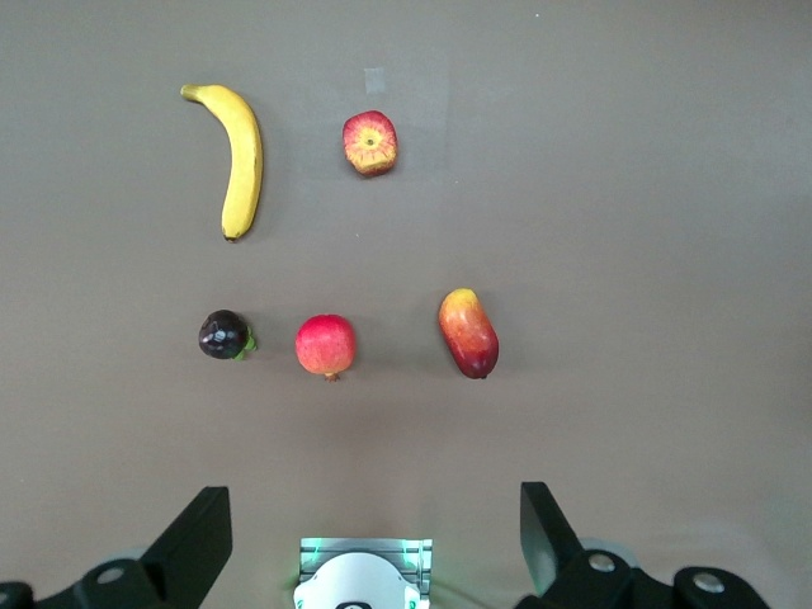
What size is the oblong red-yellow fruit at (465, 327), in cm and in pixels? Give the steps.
Real size ≈ 11.6 cm
Opposite edges: (450, 293), (488, 375)
Size in pixels = √((488 - 450)² + (375 - 293)²) = 90 px
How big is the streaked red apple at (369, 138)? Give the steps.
Real size ≈ 7.1 cm
Opposite edges: (364, 111), (376, 174)
Size in pixels = √((376 - 364)² + (174 - 111)²) = 64 px
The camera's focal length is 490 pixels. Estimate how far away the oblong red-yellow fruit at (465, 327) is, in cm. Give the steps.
Depth = focal length × real size / size in pixels = 490 × 11.6 / 90 = 63.2 cm
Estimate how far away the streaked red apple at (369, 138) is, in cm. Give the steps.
Depth = focal length × real size / size in pixels = 490 × 7.1 / 64 = 54.4 cm
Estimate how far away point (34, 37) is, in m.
0.585
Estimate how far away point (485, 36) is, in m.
0.605
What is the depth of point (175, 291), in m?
0.653
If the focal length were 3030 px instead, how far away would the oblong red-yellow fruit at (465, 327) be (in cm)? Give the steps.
Depth = focal length × real size / size in pixels = 3030 × 11.6 / 90 = 390.5 cm
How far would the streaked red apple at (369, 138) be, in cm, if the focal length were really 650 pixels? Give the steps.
Depth = focal length × real size / size in pixels = 650 × 7.1 / 64 = 72.1 cm
